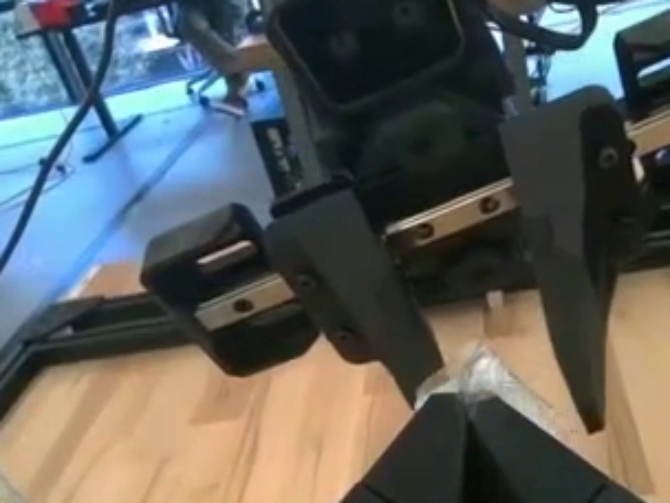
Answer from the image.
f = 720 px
Need depth of the spot at pixel <411, 184> from the camera.
A) 4.8 cm
B) 20.8 cm
C) 10.0 cm
D) 2.3 cm
B

How far does the spot at pixel <128, 285> lie from the point of view of this shot?
A) 16.4 cm
B) 74.2 cm
C) 34.8 cm
B

Estimate, in the real 3D scene, the distance from the spot at pixel <95, 197> to the spot at pixel <411, 184>.
A) 393.3 cm
B) 1021.6 cm
C) 633.8 cm
A

What's the camera's distance to the spot at pixel <18, 31>?
A) 203.1 cm
B) 437.9 cm
C) 94.2 cm
B

